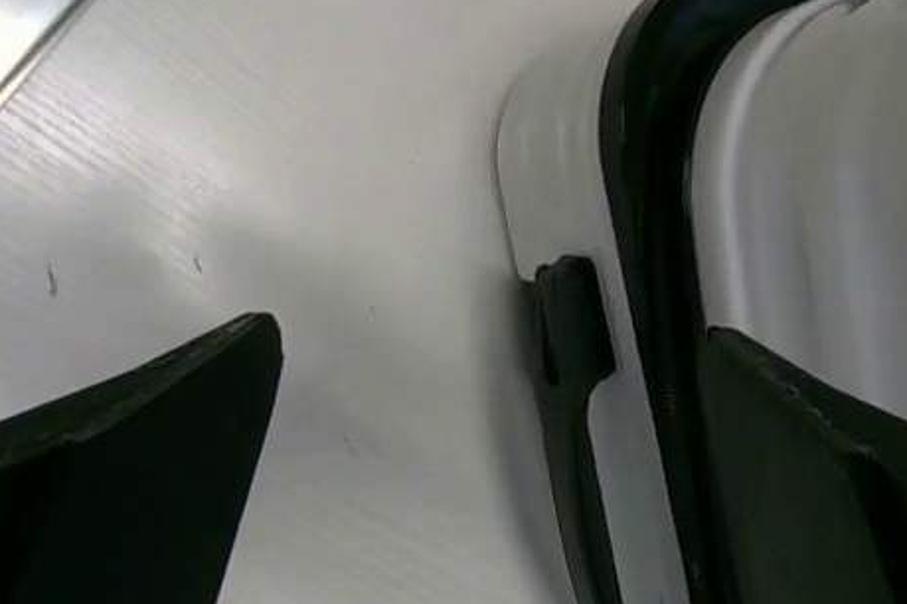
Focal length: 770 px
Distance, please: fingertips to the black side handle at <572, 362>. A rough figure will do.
About 140 mm
